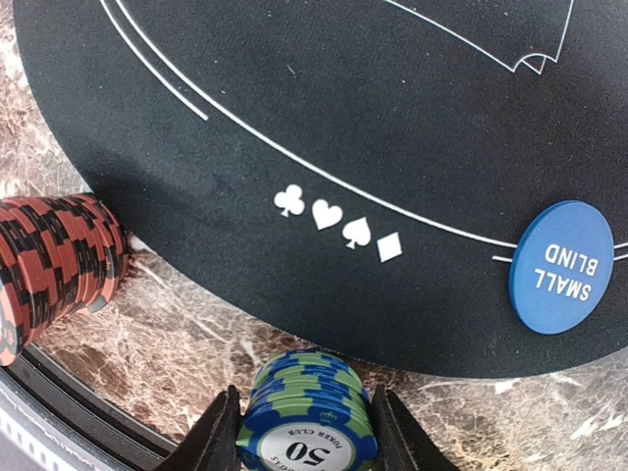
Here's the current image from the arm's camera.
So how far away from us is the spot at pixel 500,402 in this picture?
Roughly 11.1 centimetres
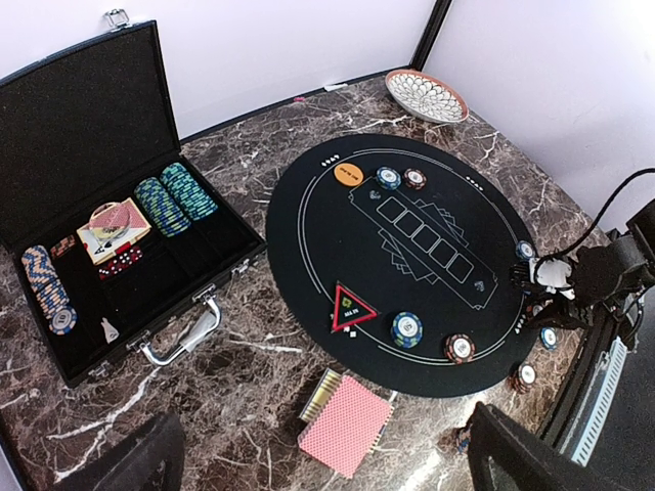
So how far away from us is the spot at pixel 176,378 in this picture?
Roughly 35.3 centimetres
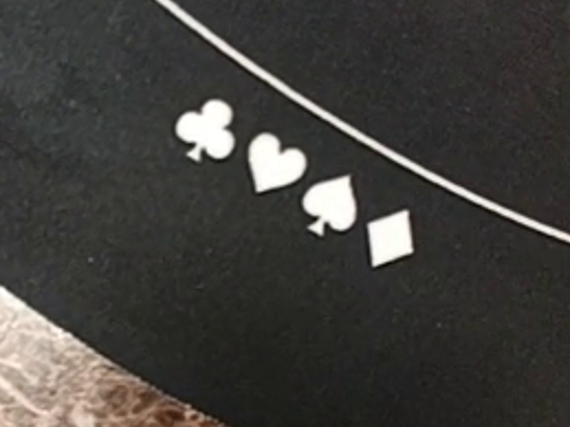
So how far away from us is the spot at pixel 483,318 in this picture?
Roughly 11.9 centimetres
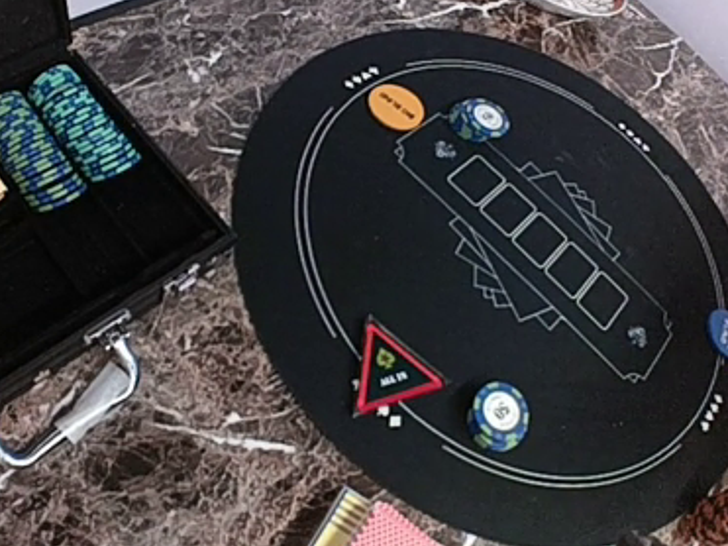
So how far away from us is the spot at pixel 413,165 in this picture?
Roughly 53.1 centimetres
